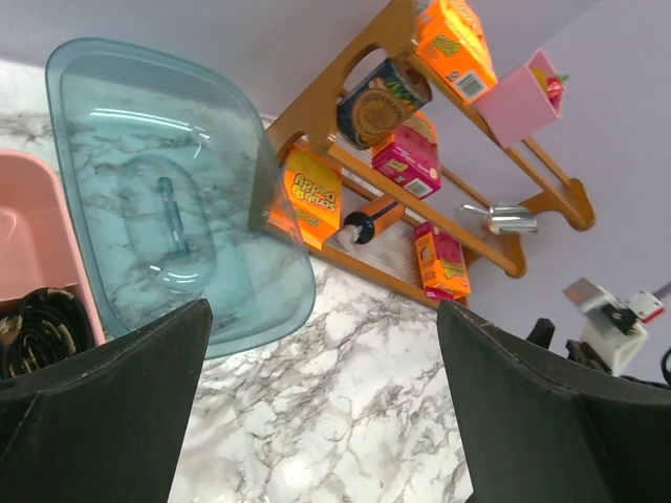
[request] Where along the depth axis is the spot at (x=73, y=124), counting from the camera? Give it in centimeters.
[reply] Around 45.7 centimeters
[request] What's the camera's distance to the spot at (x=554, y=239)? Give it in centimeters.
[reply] Around 81.2 centimeters
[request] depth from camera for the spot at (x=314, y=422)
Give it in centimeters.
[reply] Around 52.5 centimeters
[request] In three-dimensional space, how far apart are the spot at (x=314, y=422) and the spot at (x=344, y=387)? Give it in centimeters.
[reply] Around 7.4 centimeters
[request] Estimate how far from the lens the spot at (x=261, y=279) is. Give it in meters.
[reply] Around 0.555 meters
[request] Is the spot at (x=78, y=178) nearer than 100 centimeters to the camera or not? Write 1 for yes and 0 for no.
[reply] 1
